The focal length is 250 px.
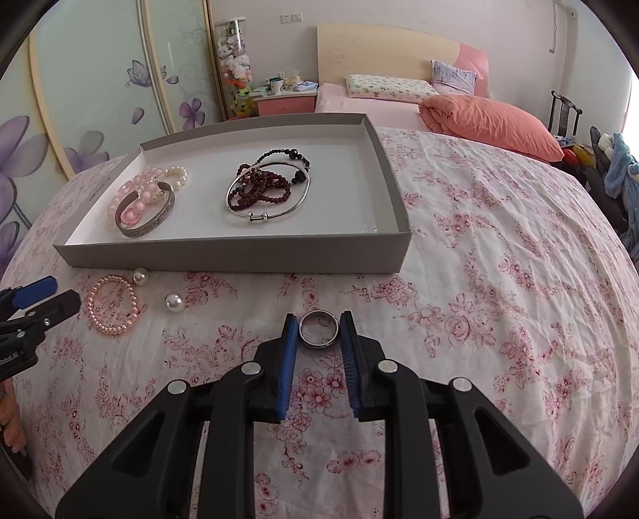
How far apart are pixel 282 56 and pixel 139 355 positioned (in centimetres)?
222.1

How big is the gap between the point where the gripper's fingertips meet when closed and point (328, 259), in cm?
3.7

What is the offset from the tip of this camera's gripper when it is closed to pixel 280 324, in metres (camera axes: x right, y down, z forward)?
(-0.022, -0.001, 0.000)

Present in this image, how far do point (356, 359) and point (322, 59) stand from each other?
6.933 ft

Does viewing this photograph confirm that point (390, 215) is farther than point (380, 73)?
No

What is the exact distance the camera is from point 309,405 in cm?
10.2

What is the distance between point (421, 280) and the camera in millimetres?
144

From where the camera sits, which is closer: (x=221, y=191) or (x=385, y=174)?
(x=385, y=174)

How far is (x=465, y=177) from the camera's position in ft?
0.72

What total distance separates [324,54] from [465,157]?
188.5 centimetres

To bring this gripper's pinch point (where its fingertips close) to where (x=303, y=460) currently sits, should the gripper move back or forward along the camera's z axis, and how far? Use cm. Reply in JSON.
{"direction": "back", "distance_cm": 4.5}

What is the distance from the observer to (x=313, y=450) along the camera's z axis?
0.285 feet

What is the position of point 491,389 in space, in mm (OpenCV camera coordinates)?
(94, 71, 95)

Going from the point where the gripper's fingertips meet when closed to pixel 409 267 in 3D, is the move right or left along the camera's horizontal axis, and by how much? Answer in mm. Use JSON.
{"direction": "right", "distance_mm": 57}

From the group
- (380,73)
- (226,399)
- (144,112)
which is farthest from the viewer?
(380,73)

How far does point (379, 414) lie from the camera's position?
0.210 ft

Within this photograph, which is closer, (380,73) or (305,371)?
(305,371)

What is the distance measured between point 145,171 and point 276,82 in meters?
1.79

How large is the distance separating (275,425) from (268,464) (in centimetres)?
2.1

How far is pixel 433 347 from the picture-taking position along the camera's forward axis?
0.381ft

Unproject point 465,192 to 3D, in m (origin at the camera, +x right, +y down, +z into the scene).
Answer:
(0.143, -0.065, 0.203)

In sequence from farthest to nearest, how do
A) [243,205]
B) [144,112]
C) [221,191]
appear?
[144,112]
[221,191]
[243,205]

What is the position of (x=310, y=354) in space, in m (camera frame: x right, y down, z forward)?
(-0.004, 0.048, 0.118)

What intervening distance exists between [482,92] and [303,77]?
1564mm

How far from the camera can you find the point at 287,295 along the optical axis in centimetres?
14.1

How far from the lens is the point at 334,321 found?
12.8 cm

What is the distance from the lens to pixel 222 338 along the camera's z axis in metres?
0.12
